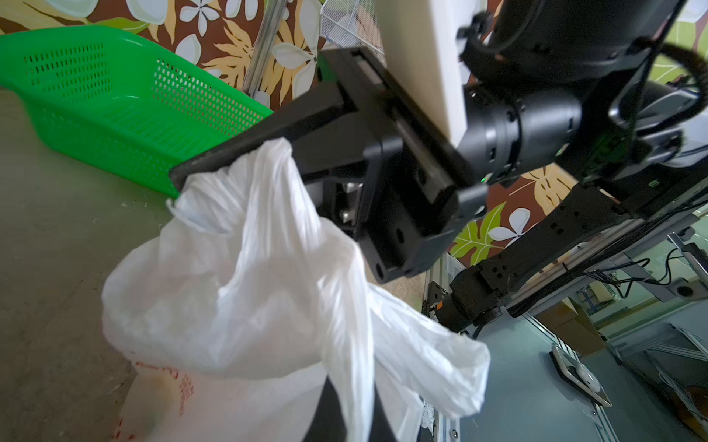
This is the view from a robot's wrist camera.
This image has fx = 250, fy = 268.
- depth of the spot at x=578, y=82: 116 millimeters.
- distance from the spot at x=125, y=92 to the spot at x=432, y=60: 584 millimeters.
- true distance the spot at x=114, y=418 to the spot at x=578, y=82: 382 millimeters.
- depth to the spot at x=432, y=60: 75 millimeters.
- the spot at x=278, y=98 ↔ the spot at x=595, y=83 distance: 823 millimeters.
